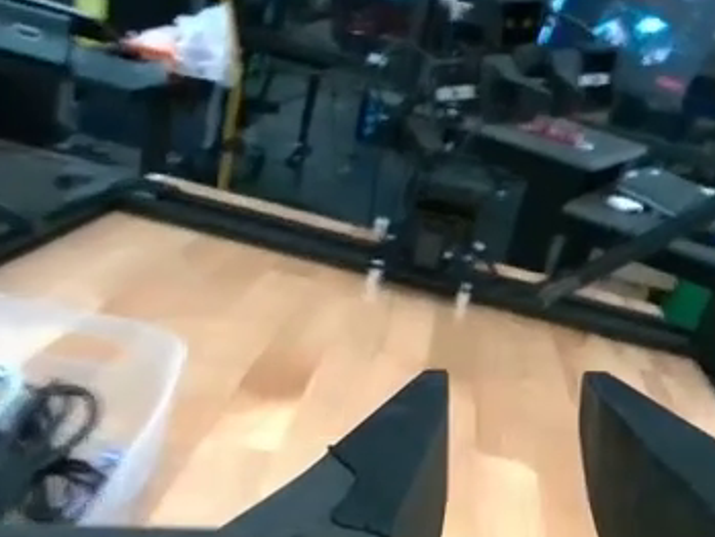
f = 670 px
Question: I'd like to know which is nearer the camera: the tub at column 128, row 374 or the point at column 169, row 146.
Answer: The tub at column 128, row 374.

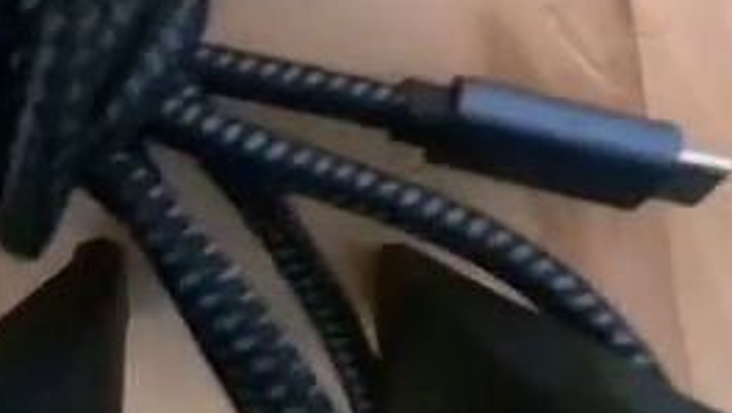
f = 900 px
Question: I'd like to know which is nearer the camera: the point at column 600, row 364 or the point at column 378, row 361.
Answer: The point at column 600, row 364.

